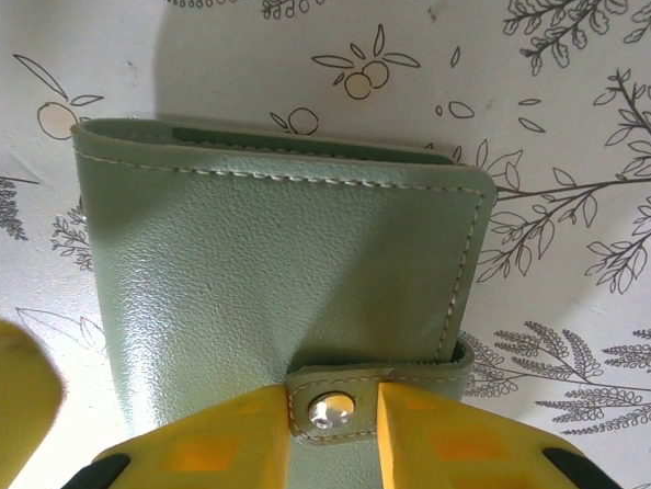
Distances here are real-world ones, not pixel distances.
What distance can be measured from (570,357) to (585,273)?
0.079 feet

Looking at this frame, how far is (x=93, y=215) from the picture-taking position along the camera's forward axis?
0.08 metres

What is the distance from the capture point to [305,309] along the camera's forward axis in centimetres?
8.2

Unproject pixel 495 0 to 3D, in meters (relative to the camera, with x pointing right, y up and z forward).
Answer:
(0.030, 0.043, 0.074)

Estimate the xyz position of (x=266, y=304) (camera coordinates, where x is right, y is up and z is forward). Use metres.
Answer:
(-0.011, -0.011, 0.082)

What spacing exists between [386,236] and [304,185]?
0.02 m

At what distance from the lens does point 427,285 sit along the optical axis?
81 mm

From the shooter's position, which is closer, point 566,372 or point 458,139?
point 458,139

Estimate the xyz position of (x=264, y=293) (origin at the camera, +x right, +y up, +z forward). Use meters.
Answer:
(-0.012, -0.009, 0.081)

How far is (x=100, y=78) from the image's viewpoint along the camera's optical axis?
3.35 inches

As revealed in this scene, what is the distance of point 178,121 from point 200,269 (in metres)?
0.03

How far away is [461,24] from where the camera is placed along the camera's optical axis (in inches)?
2.99

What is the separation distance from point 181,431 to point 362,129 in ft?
0.21

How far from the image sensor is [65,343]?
117mm

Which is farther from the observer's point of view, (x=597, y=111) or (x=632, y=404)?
(x=632, y=404)

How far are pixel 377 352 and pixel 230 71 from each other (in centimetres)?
6.3

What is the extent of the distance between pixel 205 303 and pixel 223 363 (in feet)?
0.05

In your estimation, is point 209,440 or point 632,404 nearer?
point 209,440

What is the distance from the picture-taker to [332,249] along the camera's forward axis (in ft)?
0.25

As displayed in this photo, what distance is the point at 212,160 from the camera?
0.07 metres

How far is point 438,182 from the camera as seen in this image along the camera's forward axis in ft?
0.24
